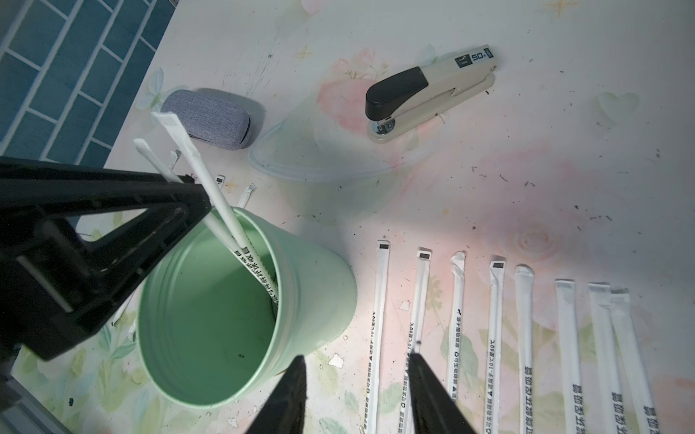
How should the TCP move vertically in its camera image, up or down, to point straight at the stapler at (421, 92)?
Shift up, then it points at the stapler at (421, 92).

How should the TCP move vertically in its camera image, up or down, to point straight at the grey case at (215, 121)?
Shift up, then it points at the grey case at (215, 121).

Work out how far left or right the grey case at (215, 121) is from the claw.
195 mm to the left or so.

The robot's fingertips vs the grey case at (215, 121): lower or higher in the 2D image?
In the 2D image, the robot's fingertips appear lower than the grey case at (215, 121).

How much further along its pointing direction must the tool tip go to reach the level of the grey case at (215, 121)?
Still 308 mm.

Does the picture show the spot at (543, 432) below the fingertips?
Yes.

